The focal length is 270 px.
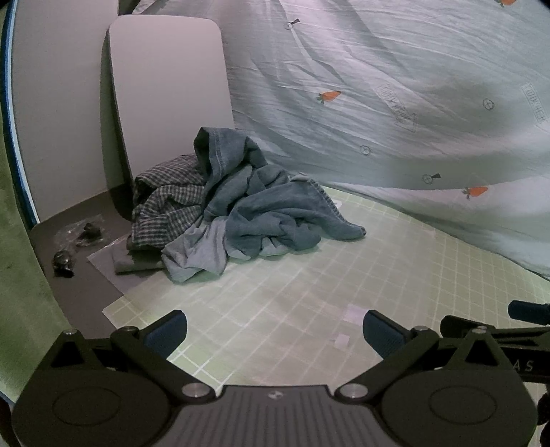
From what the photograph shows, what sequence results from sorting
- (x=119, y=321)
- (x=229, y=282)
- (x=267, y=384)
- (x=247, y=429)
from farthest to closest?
(x=229, y=282) > (x=119, y=321) > (x=267, y=384) > (x=247, y=429)

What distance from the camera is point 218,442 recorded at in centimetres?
3.8

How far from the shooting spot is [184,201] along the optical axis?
519 millimetres

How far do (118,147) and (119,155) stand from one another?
0.021 m

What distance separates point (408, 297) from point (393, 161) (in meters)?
0.372

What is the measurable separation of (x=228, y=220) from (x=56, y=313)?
0.348 meters

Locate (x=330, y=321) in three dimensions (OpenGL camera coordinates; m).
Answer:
(0.085, -0.148, -0.384)

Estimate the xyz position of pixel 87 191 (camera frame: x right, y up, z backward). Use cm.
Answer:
(-46.0, 8.7, -54.1)

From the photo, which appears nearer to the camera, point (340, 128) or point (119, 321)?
point (119, 321)

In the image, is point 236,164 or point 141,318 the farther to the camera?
point 236,164

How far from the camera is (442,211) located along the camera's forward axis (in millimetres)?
616

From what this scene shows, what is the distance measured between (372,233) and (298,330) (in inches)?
13.31

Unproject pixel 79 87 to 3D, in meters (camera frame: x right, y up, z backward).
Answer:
(-0.454, 0.329, -0.443)

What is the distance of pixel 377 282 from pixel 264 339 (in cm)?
24.0

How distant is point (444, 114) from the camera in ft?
1.711

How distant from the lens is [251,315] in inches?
15.40

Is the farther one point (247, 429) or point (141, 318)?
point (141, 318)

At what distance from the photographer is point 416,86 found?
530 mm

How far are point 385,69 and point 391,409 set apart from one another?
713mm

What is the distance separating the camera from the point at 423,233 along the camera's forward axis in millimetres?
620

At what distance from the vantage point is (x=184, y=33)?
1.932ft

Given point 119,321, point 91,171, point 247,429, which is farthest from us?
point 91,171

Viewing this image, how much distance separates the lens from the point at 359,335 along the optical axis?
35.9 centimetres
